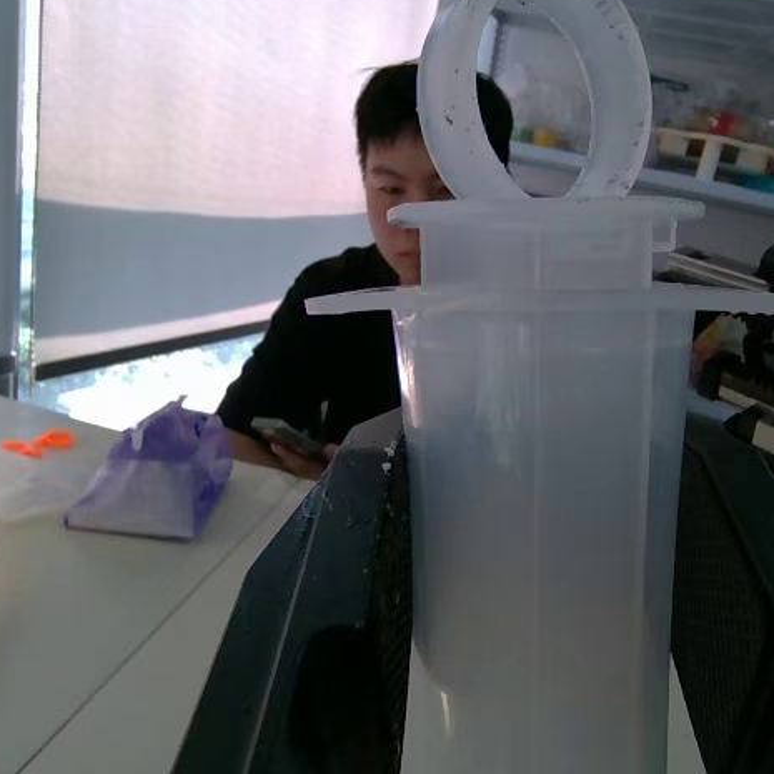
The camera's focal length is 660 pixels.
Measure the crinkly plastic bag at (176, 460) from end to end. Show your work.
True span ≈ 12.9 cm
Edge pixels: (125, 533), (208, 415)
Apparent span = √((208 − 125)² + (533 − 415)²) = 144 px
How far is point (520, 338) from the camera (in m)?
0.07
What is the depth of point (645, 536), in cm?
7.8
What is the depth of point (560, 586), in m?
0.08
